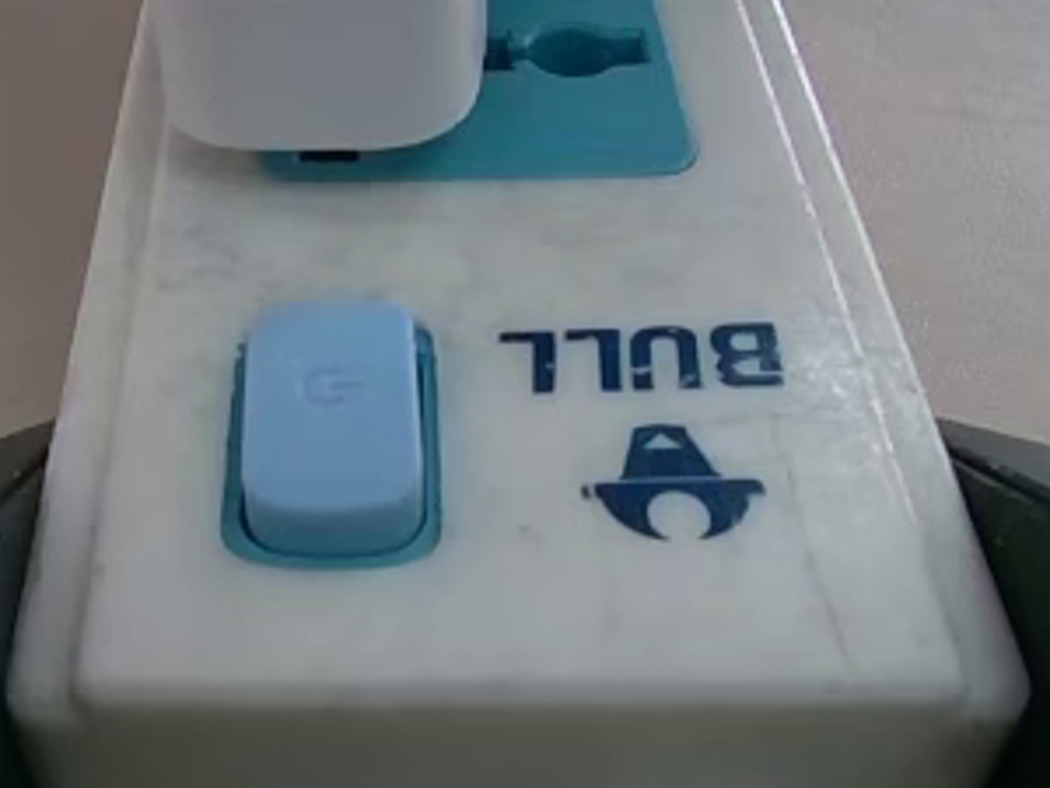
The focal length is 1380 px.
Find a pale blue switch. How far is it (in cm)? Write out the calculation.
Location: (330, 365)
Edge pixels: (239, 429), (421, 429)
Size in pixels = 421 - 239 = 182 px
Physical size ≈ 1.1 cm
Depth = focal length * physical size / size in pixels = 1380 * 1.1 / 182 = 8.3 cm
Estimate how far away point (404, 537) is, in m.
0.081
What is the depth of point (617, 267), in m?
0.097
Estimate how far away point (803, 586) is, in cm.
7.9
